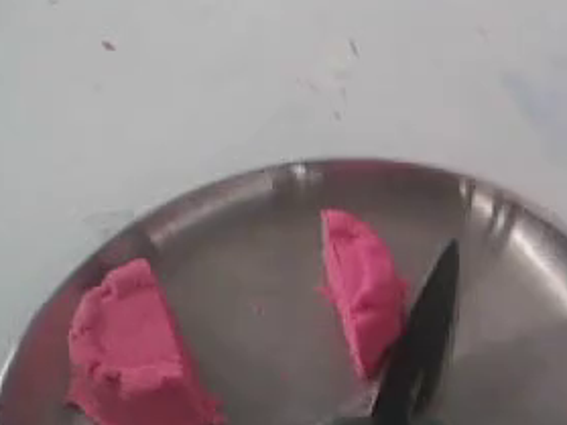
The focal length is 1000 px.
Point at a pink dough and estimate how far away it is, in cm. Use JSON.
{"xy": [137, 383], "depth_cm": 38.0}
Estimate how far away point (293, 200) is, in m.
0.459
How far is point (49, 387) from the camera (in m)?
0.398
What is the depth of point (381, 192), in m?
0.463
